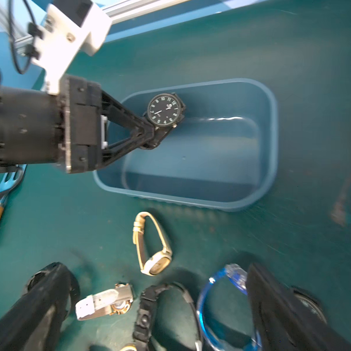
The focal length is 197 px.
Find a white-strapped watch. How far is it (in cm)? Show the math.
Position in the image: (102, 303)
Opposite edges: (75, 306), (132, 297)
Size in the image = √((132 − 75)² + (306 − 297)²) = 58 px
True size ≈ 7.2 cm
Depth = focal length × true size ÷ size in the image = 197 × 7.2 ÷ 58 = 24.5 cm
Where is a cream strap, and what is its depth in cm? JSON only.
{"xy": [151, 239], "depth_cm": 29.1}
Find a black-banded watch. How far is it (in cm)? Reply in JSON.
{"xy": [163, 313], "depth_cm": 24.5}
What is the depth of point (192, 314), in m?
0.233
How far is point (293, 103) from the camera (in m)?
0.289
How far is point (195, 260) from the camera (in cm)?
25.6
